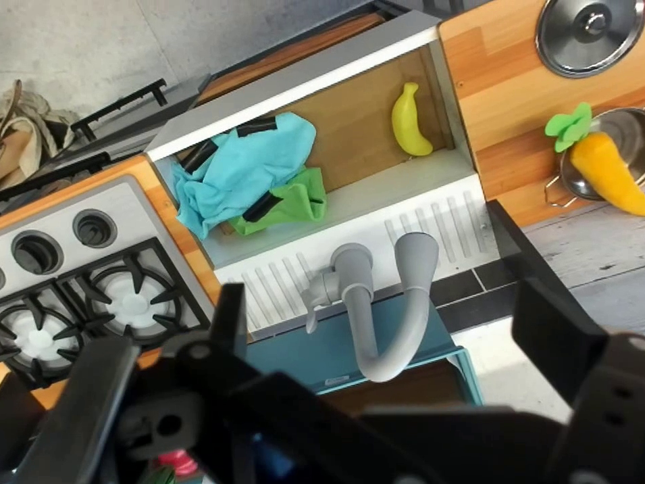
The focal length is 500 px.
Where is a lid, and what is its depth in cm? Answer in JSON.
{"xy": [587, 29], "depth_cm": 45.0}
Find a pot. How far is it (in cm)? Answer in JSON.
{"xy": [636, 129], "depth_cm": 48.9}
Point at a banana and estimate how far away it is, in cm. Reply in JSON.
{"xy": [410, 139], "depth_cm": 58.3}
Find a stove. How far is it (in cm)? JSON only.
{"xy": [74, 278], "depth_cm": 58.9}
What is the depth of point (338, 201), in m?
0.630
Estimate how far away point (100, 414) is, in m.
0.092
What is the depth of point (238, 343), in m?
0.126
